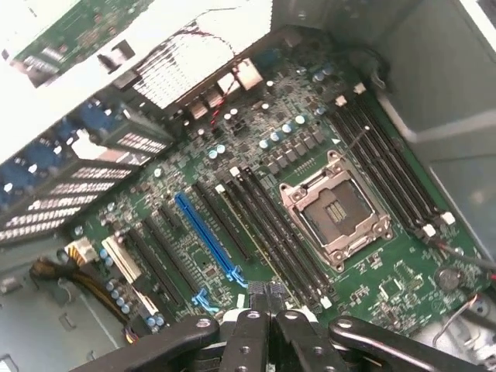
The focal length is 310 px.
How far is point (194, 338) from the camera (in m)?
0.091
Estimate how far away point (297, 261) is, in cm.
29.3
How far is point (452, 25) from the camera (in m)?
0.173
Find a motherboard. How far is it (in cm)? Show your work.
Pixel: (291, 201)
Edge pixels: (146, 320), (406, 146)
Span in the image = sqrt((406 - 146)**2 + (320 - 146)**2) = 313 px
Real span ~ 30.5 cm
Depth = focal length * real span / span in the image = 310 * 30.5 / 313 = 30.2 cm
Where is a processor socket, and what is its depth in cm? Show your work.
Pixel: (333, 205)
Edge pixels: (311, 176), (362, 247)
Span in the image = sqrt((362 - 311)**2 + (247 - 176)**2) = 87 px
Real span ~ 8.3 cm
Depth = focal length * real span / span in the image = 310 * 8.3 / 87 = 29.6 cm
